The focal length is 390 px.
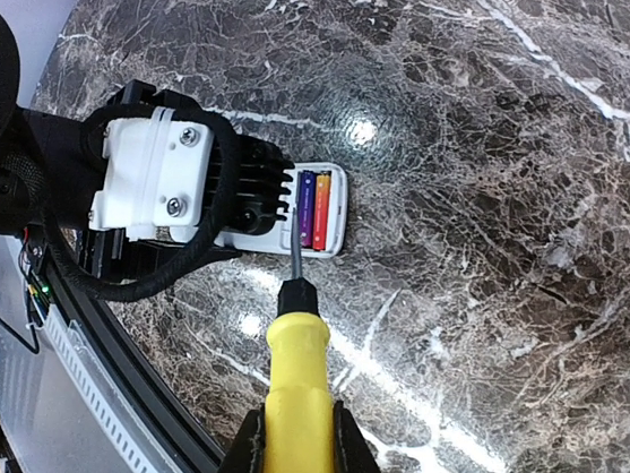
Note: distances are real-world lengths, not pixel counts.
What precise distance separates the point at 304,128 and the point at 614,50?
19.8 centimetres

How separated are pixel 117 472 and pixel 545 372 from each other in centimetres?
40.2

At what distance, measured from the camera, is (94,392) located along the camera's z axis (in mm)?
336

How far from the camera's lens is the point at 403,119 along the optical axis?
21.2 centimetres

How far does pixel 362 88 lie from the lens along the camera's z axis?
0.224 m

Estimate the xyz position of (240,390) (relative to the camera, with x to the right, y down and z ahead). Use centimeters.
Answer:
(-5.2, 10.9, 25.4)

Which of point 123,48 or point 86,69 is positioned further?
point 86,69

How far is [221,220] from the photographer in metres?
0.119

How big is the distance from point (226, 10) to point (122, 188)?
22.4cm

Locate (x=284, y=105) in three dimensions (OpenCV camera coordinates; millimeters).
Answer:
(-20, -88, 250)

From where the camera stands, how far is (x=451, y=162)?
0.652ft

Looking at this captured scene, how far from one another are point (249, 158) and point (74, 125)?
0.100 m

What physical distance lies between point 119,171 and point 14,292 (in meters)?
0.502

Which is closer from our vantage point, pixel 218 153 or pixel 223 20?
pixel 218 153

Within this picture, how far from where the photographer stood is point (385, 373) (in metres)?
0.209

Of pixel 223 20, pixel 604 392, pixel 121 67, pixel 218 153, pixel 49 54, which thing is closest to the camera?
pixel 218 153

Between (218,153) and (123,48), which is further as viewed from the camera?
(123,48)

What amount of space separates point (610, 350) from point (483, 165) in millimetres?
120

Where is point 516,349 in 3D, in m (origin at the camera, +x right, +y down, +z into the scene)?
(0.105, 0.058, 0.178)

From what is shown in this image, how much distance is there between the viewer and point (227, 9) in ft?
0.925

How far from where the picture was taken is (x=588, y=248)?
0.536 feet

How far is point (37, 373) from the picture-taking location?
408 mm

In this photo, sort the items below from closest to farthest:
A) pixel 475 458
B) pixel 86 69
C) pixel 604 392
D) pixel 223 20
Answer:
1. pixel 604 392
2. pixel 475 458
3. pixel 223 20
4. pixel 86 69
